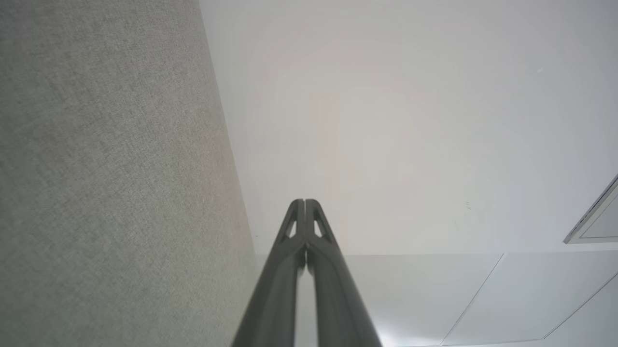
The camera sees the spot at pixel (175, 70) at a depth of 23.7 centimetres.
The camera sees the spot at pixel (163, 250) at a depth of 20.7 centimetres.
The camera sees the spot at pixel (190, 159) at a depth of 25.9 centimetres.
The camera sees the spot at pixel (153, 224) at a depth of 19.5 centimetres.
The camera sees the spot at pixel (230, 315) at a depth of 36.1 centimetres.
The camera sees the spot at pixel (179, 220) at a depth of 23.2 centimetres.
